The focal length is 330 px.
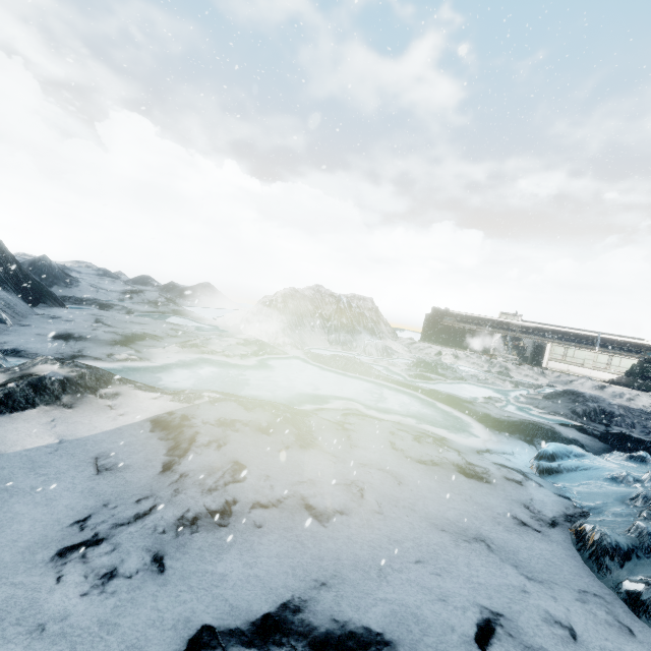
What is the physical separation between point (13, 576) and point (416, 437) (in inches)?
423

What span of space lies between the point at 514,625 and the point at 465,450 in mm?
7296

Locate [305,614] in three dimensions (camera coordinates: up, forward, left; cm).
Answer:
(-429, 483, 29)

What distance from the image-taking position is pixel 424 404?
1847 cm

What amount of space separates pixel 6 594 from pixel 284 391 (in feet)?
41.9

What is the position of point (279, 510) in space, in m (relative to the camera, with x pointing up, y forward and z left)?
(-3.98, 7.02, 1.00)

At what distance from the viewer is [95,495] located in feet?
21.8

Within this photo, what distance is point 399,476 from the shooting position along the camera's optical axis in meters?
9.43

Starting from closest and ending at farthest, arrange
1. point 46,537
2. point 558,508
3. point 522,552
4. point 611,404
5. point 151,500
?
point 46,537
point 151,500
point 522,552
point 558,508
point 611,404

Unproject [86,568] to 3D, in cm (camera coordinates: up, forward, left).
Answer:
(-369, 495, 363)

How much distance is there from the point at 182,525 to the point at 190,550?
58cm

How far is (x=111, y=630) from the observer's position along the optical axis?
4.20m

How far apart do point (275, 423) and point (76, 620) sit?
21.8ft

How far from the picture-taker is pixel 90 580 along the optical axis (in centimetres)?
477

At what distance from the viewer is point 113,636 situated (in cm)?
414

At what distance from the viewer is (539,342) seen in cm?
3572

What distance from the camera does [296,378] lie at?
19578 millimetres

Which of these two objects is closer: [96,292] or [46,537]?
[46,537]

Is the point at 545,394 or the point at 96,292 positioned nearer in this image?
the point at 545,394

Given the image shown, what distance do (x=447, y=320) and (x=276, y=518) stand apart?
130ft

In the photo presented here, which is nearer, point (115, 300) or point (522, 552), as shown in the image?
point (522, 552)

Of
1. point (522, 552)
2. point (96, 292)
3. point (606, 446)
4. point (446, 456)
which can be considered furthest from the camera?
point (96, 292)

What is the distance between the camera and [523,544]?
7422 millimetres
